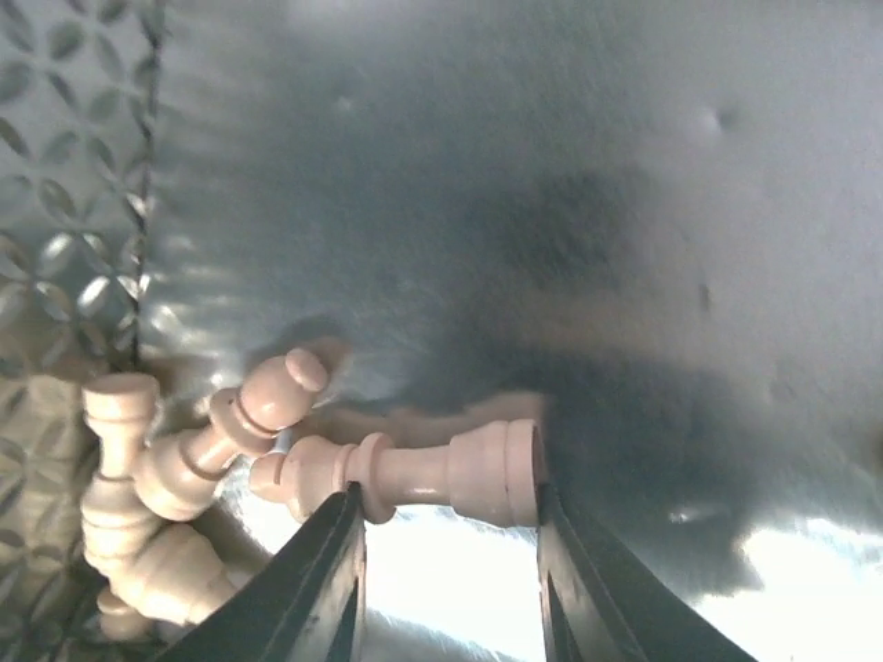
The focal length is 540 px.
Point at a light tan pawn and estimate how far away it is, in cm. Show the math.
Position in the image: (117, 400)
Edges: (117, 374), (121, 566)
Span in pixels = √((121 - 117)² + (566 - 374)²) = 192 px
Real span ≈ 3.9 cm
Distance from the camera = focal length · real span / span in pixels = 540 · 3.9 / 192 = 11.0 cm
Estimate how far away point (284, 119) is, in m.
0.102
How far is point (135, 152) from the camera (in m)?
0.106
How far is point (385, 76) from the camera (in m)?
0.096
